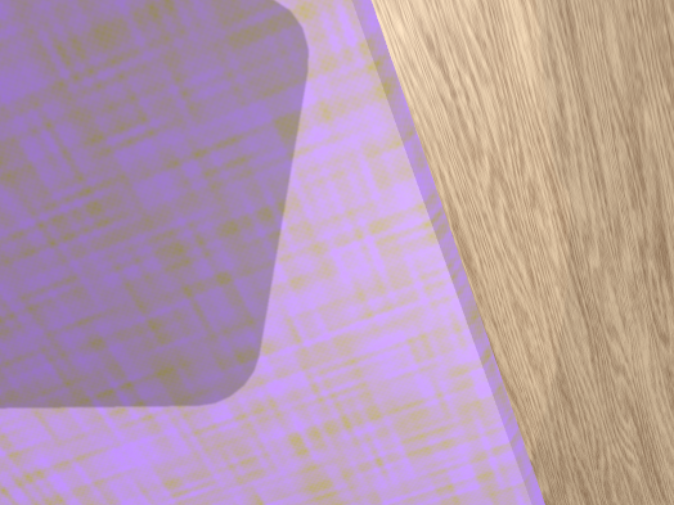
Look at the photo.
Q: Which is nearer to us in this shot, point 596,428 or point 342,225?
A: That would be point 342,225.
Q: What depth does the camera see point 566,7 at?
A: The camera is 1064 mm from point 566,7.
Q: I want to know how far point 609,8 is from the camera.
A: Depth: 1072 mm.
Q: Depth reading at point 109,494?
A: About 124 mm.
